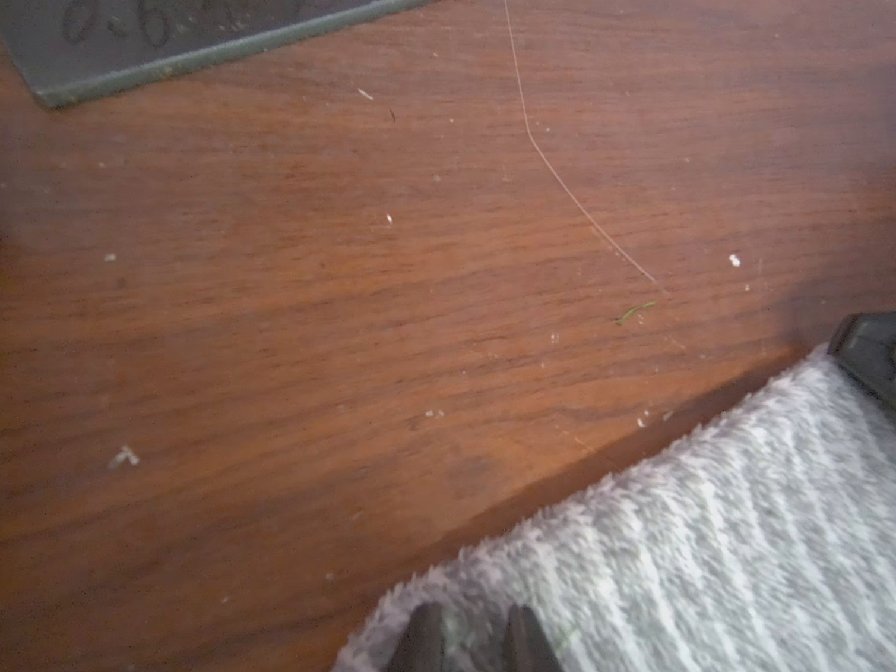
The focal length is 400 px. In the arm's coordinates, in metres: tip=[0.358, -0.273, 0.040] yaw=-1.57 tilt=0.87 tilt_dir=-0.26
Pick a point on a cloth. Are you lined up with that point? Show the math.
Cloth: at (798, 565)
Where the gripper would land if it went straight down: (468, 598)
Error right in the picture ~ 0.101 m
Error up in the picture ~ 0.004 m
Picture right, in the arm's axes = (cos(yaw), sin(yaw)) = (cos(-1.57), sin(-1.57)) = (0.001, -1.000)
Picture up, in the arm's axes = (-sin(yaw), cos(yaw)) = (1.000, 0.001)
Move = error right * picture right + error up * picture up = 0.101 * (0.001, -1.000) + 0.004 * (1.000, 0.001) = (0.004, -0.101) m
Target = tip + move = (0.358, -0.273) + (0.004, -0.101) = (0.362, -0.374) m
Length of the move = sqrt(0.004**2 + (-0.101)**2) = 0.101 m
Lined up (within 0.02 m)? 0.101 >= 0.02, so no
